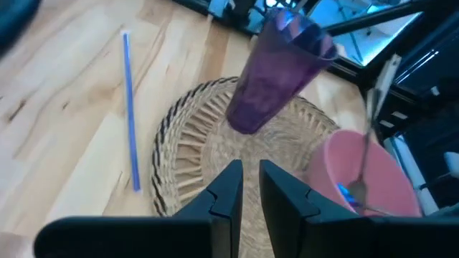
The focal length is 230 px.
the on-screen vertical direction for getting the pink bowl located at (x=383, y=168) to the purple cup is up
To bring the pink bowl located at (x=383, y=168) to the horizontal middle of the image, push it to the left.
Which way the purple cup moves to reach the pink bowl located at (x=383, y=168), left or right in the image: right.
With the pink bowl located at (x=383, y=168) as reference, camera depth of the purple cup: closer.
